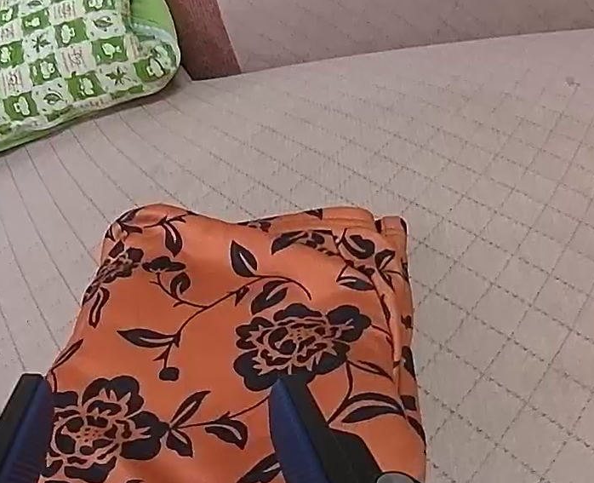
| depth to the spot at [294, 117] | 58.5cm |
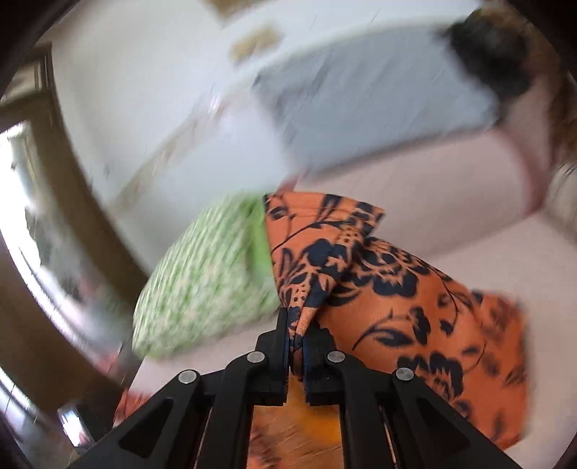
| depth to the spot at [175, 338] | 49.2cm |
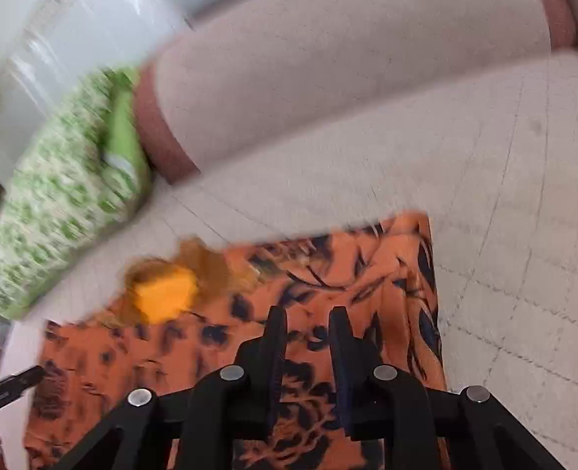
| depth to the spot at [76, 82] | 63.0cm |
